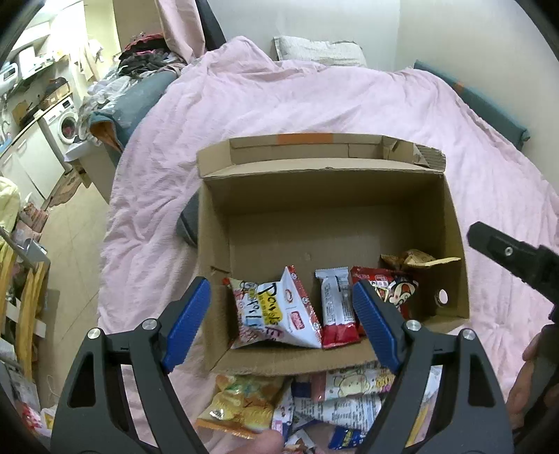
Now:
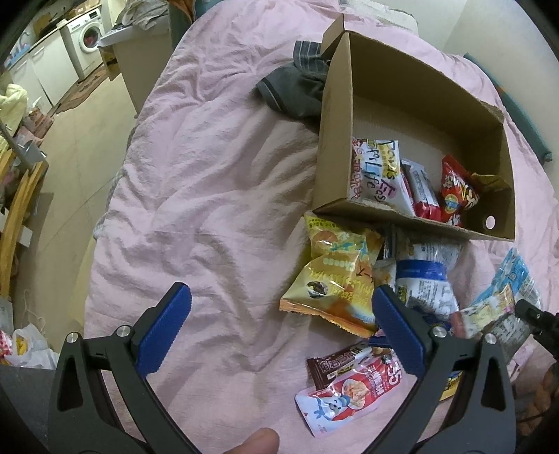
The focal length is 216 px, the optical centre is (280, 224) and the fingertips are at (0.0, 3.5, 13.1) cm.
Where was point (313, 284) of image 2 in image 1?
[215, 410]
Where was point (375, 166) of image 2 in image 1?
[255, 318]
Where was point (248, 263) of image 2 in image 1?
[182, 391]
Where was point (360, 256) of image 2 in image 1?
[244, 395]
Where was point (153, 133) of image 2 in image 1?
[110, 284]
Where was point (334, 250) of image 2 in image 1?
[226, 389]
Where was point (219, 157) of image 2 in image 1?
[156, 305]
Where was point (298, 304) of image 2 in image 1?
[208, 422]
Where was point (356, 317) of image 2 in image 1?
[256, 430]
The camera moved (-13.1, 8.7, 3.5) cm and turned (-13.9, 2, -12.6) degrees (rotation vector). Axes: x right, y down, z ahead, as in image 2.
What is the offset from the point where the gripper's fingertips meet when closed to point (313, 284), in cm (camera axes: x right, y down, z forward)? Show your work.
Match in image 1: (215, 410)
Lens distortion: too large to triangulate
Estimated depth ≈ 15.0 cm
Right of the camera ≈ 2.4 cm
Down from the camera ≈ 4.3 cm
From the fingertips = (right, down, depth) - fingertips = (2.4, 4.3, 15.0) - (0.0, 3.5, 13.1) = (2.4, 0.8, 1.9) cm
Would closing now pinch that exact spot? no
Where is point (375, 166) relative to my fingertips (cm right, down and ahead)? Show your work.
Match in image 1: (255, 318)
Lens distortion: too large to triangulate
Estimated depth ≈ 17.6 cm
Right of the camera ≈ 8.5 cm
Down from the camera ≈ -5.2 cm
From the fingertips = (right, down, depth) - fingertips = (8.5, -5.2, 17.6) - (0.0, 3.5, 13.1) = (8.5, -8.7, 4.5) cm
Would closing now pinch that exact spot? no
